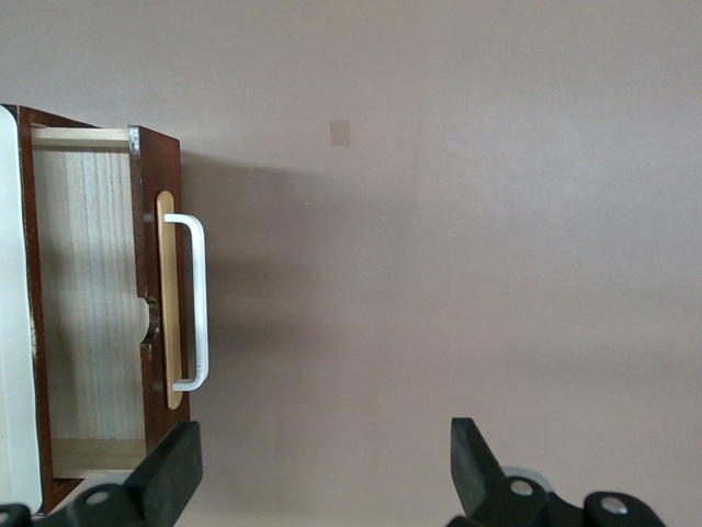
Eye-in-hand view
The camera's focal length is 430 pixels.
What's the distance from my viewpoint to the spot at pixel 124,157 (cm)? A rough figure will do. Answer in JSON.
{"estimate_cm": 37}
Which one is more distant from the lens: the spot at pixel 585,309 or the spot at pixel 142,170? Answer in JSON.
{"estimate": "spot at pixel 585,309"}
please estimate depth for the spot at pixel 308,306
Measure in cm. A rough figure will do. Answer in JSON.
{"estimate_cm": 54}
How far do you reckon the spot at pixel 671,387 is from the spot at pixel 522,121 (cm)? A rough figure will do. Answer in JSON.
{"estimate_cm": 38}
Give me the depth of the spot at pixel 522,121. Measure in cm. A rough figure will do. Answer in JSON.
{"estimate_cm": 49}
